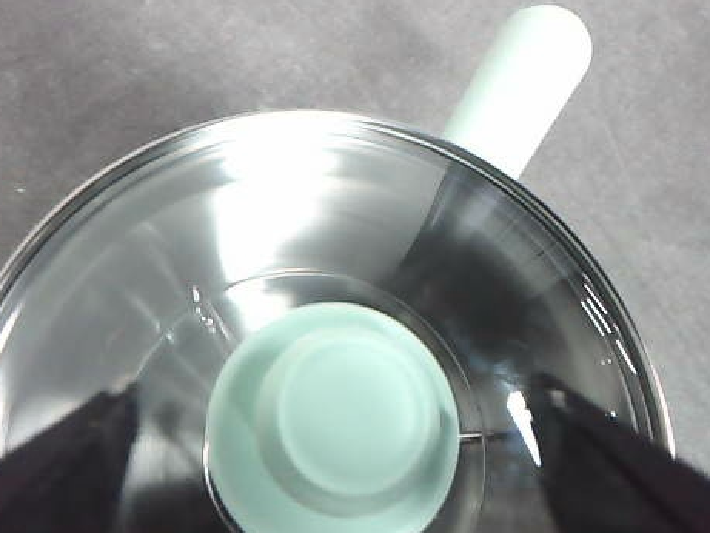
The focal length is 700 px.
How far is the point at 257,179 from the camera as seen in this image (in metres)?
0.181

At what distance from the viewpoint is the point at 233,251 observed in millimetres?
186

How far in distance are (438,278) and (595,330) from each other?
4.5 cm

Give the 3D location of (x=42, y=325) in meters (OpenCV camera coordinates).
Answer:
(-0.070, 0.013, 0.156)

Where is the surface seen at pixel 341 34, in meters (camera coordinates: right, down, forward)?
(-0.007, -0.119, 0.354)

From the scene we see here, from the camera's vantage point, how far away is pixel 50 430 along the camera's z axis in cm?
10.1

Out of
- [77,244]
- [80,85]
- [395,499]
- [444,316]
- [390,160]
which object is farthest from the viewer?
[80,85]

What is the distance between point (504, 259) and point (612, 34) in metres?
0.244

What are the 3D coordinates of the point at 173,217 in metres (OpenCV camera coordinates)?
(-0.045, -0.012, 0.173)

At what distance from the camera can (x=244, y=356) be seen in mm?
132

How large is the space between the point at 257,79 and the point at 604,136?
0.178m

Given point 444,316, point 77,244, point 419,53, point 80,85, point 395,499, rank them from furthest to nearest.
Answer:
1. point 419,53
2. point 80,85
3. point 444,316
4. point 77,244
5. point 395,499

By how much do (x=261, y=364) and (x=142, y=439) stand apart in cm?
5.7

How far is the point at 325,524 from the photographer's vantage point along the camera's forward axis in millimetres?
124

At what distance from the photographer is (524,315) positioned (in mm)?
194

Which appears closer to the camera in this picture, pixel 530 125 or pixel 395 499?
pixel 395 499

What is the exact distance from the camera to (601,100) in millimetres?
365

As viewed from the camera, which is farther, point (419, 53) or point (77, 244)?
point (419, 53)

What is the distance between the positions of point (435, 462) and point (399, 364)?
0.019m

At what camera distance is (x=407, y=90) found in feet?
1.150

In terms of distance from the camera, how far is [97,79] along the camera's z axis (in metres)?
0.328

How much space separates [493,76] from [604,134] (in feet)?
0.518

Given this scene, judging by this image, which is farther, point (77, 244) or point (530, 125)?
point (530, 125)
